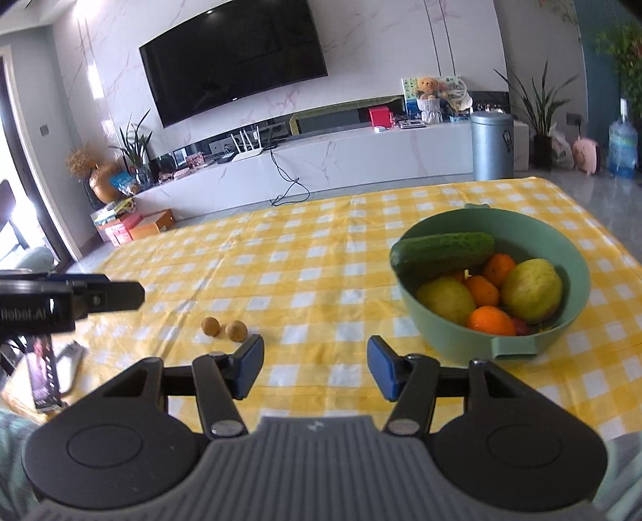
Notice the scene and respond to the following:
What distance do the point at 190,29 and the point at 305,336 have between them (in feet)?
6.907

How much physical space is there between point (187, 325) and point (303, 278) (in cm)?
17.9

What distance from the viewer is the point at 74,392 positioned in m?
0.317

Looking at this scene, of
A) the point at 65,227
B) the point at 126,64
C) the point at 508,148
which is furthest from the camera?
the point at 65,227

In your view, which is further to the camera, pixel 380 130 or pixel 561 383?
pixel 380 130

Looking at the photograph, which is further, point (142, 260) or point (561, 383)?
point (142, 260)

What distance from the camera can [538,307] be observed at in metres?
0.225

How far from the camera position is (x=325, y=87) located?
1.662 metres

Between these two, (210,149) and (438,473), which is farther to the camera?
(210,149)

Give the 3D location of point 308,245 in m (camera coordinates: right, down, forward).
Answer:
(-0.013, -0.041, 0.498)

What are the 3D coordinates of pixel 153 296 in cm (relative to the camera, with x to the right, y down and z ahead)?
(-29.1, 4.8, 48.2)

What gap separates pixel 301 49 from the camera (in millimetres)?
1445

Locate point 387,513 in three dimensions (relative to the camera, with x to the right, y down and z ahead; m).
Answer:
(0.011, 0.037, 0.034)

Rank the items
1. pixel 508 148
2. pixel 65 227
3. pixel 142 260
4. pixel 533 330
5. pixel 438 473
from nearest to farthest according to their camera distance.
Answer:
pixel 438 473
pixel 533 330
pixel 142 260
pixel 508 148
pixel 65 227

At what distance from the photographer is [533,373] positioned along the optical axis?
214 millimetres

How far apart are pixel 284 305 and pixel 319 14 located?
1.887 metres

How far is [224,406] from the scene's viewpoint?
0.217ft

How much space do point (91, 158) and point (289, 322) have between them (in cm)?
273.6

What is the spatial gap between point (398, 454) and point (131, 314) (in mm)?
531

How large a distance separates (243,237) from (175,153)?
1.967m

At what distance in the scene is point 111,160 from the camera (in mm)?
2085

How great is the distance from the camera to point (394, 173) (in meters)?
1.705

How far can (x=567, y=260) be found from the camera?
226mm
